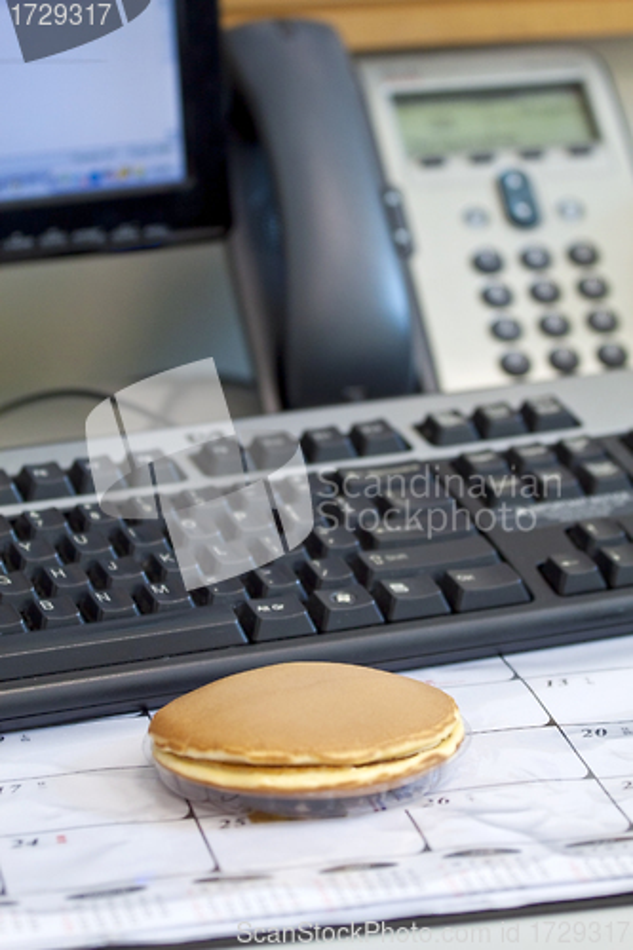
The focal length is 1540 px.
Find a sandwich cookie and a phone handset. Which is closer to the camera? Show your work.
Sandwich cookie: pixel (306, 728), depth ≈ 42.7 cm
Phone handset: pixel (312, 223), depth ≈ 65.4 cm
Comparison: 42.7 < 65.4
Answer: sandwich cookie
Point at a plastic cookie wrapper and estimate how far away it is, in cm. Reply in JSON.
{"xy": [312, 800], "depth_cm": 42.8}
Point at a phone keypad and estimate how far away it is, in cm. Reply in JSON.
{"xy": [546, 297], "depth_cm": 69.6}
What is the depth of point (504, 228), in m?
0.71
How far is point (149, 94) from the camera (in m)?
0.62
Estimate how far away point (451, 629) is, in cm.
49.5
